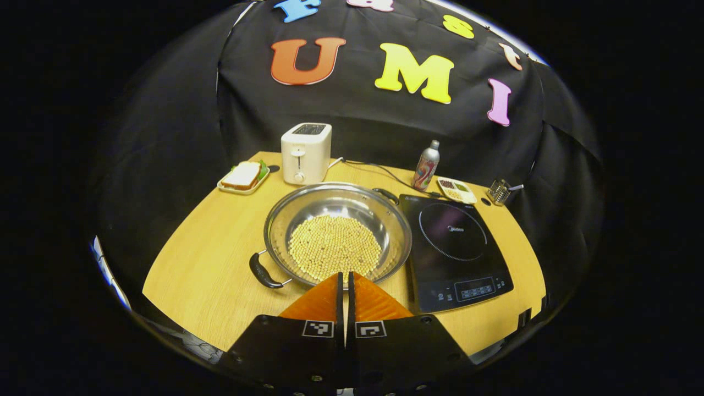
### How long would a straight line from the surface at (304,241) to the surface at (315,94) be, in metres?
Estimated: 0.62 m.

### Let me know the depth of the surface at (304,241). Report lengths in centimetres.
Estimated at 32 cm.

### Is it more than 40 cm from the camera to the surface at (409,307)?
No.

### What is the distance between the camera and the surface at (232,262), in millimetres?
Looks like 259 mm.

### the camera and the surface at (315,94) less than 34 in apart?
Yes.

